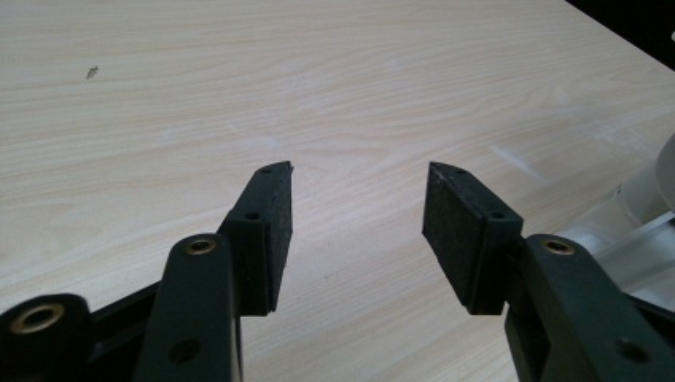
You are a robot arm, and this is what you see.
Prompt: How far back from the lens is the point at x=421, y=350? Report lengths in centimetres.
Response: It's roughly 18.7cm from the lens.

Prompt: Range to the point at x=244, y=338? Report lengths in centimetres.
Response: Maybe 17.3cm.

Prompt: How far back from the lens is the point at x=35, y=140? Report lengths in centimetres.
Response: 21.7cm from the camera.

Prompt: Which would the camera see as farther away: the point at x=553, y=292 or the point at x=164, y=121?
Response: I'd go with the point at x=164, y=121.

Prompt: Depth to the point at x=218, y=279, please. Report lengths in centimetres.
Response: Around 6.4cm.

